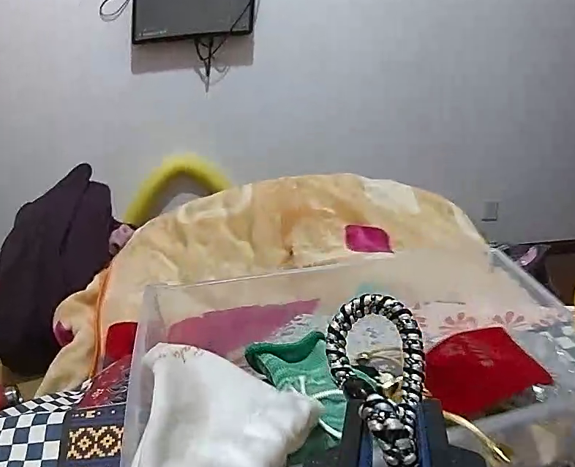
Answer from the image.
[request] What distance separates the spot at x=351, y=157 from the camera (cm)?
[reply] 165.2 centimetres
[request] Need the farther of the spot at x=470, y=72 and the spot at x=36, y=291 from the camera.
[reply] the spot at x=470, y=72
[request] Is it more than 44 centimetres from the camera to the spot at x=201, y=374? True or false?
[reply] false
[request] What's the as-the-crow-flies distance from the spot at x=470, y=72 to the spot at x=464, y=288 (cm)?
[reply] 155.1 centimetres
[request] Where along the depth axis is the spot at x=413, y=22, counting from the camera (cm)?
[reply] 149.1 centimetres
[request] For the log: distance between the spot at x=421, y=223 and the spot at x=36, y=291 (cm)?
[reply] 73.5 centimetres
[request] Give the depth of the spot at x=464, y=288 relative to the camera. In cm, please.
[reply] 31.9 centimetres
